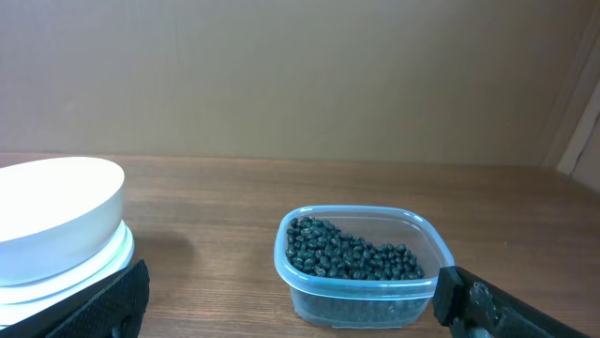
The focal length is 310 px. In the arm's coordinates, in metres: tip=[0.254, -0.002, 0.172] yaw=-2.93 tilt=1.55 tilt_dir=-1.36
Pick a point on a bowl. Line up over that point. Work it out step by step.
Bowl: at (61, 192)
Going straight down, the gripper lands: below the image
Gap right in the image ~ -0.283 m
Gap up in the image ~ 0.244 m
Image right, in the arm's axes = (cos(yaw), sin(yaw)) = (cos(-2.93), sin(-2.93)) = (-0.978, -0.210)
Image up, in the arm's axes = (-sin(yaw), cos(yaw)) = (0.210, -0.978)
Move = gap right * image right + gap up * image up = -0.283 * (-0.978, -0.210) + 0.244 * (0.210, -0.978) = (0.328, -0.179) m
New position = tip + move = (0.254, -0.002) + (0.328, -0.179) = (0.582, -0.181) m
Length of the move = sqrt(0.328**2 + (-0.179)**2) = 0.374 m
Lined up before the move (within 0.02 m)? 0.374 >= 0.02, so no
